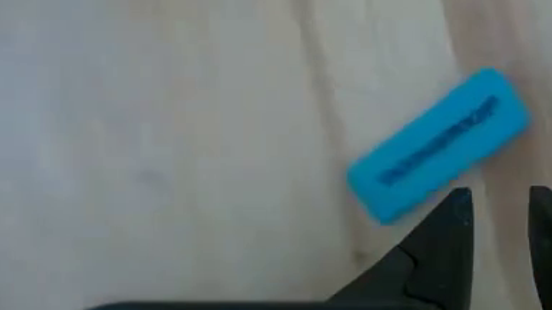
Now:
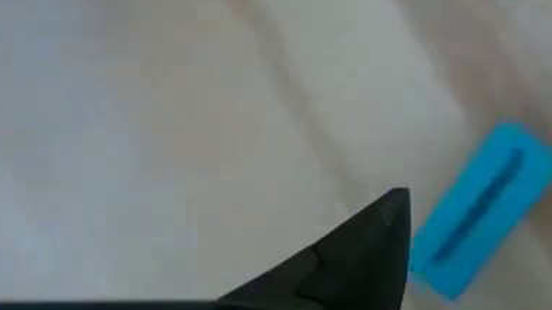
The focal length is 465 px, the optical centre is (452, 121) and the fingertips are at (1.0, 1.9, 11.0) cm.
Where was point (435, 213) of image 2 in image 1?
[399, 136]
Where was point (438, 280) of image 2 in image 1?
[376, 202]
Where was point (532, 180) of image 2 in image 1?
[498, 127]
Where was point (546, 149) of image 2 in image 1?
[520, 102]
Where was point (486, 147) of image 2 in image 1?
[465, 89]
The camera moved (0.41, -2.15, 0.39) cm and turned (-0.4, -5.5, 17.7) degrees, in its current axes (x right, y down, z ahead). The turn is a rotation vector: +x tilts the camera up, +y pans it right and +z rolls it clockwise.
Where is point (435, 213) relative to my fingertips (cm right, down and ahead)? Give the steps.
Match in image 1: (399, 136)
Lens distortion: small
Without the rotation = (399, 136) rotated by (0.4, 5.5, -17.7) degrees = (450, 141)
Shift in y = 141 - 213 = -72 px
Pixels from centre = 141 - 121 = 20 px
Depth = (focal length * move down - pixels from centre * move ahead) / shift = (465 * (-2.15) - 20 * 0.39) / (-72) = (-999.75 - 7.8) / (-72) = -1007.55 / (-72) = 14.0 cm
Right of the camera = (x - centre x) * depth / focal length = (435 - 452) * 14.0 / 465 = -0.5 cm
Down from the camera = (y - centre y) * depth / focal length = (213 - 121) * 14.0 / 465 = 2.8 cm
From the fingertips = (right, down, depth) - fingertips = (-0.5, 2.8, 14.0) - (1.0, 1.9, 11.0) = (-1.5, 0.9, 3.0) cm
Between the fingers? no
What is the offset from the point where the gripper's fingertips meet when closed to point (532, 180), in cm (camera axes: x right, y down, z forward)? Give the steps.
Match in image 1: (498, 127)
Lens distortion: small
Without the rotation = (498, 127) rotated by (0.4, 5.5, -17.7) degrees = (542, 102)
Shift in y = 102 - 180 = -78 px
Pixels from centre = 102 - 121 = -19 px
Depth = (focal length * move down - pixels from centre * move ahead) / shift = (465 * (-2.15) - (-19) * 0.39) / (-78) = (-999.75 - (-7.41)) / (-78) = -992.34 / (-78) = 12.7 cm
Right of the camera = (x - centre x) * depth / focal length = (532 - 452) * 12.7 / 465 = 2.2 cm
Down from the camera = (y - centre y) * depth / focal length = (180 - 121) * 12.7 / 465 = 1.6 cm
From the fingertips = (right, down, depth) - fingertips = (2.2, 1.6, 12.7) - (1.0, 1.9, 11.0) = (1.2, -0.3, 1.7) cm
Between the fingers? no
